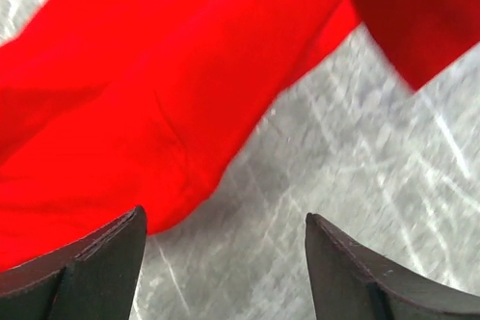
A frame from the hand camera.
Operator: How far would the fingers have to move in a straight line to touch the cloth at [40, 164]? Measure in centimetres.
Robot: 14.4 centimeters
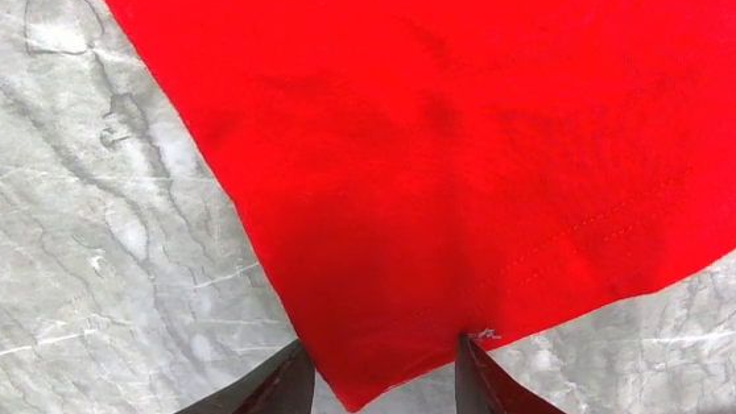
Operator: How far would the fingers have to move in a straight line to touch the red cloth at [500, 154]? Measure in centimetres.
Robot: 6.3 centimeters
